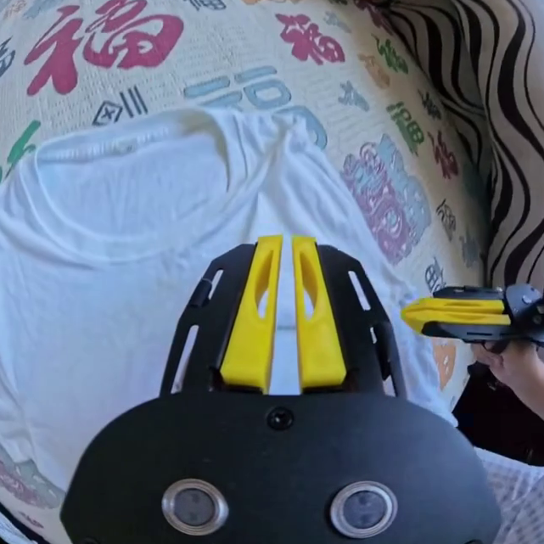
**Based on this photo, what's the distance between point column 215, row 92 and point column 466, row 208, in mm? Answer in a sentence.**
Measured point to point, point column 215, row 92 and point column 466, row 208 are 548 mm apart.

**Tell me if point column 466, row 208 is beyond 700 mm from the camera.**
no

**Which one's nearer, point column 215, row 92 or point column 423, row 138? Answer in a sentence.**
Looking at point column 215, row 92 and point column 423, row 138, what sits nearer the lens is point column 215, row 92.

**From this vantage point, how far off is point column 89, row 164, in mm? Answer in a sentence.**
The distance from the camera to point column 89, row 164 is 167 mm.

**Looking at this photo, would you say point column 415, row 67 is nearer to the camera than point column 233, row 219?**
no

